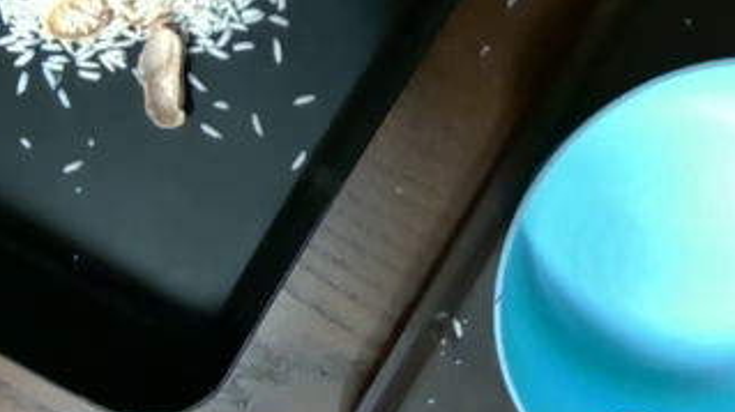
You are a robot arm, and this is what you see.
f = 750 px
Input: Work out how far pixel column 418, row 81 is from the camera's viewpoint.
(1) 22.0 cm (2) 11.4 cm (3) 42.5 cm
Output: (1)
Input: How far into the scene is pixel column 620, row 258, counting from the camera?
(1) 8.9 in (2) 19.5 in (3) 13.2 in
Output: (1)
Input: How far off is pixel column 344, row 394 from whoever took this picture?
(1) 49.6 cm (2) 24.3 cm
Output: (2)
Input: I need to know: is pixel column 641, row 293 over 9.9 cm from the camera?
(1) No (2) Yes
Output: (2)
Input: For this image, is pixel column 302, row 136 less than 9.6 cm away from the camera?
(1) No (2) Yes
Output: (1)
